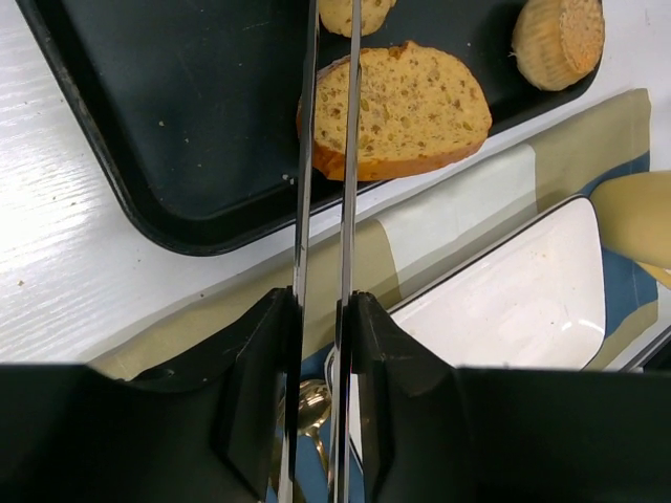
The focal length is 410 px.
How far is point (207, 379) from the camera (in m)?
0.07
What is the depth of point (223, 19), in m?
0.20
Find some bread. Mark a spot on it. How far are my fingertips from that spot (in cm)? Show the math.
Where the fingertips would meet: at (318, 301), depth ~ 14.9 cm
Bread: at (560, 34), depth ~ 25.6 cm
Forward = object depth - fingertip depth = 25.6 - 14.9 = 10.7 cm
Right of the fingertips ~ 14.7 cm
Down from the fingertips ~ -15.6 cm
Distance = sqrt(forward**2 + right**2 + down**2) = sqrt(10.7**2 + 14.7**2 + (-15.6)**2) = 24.0 cm
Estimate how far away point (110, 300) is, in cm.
20.0
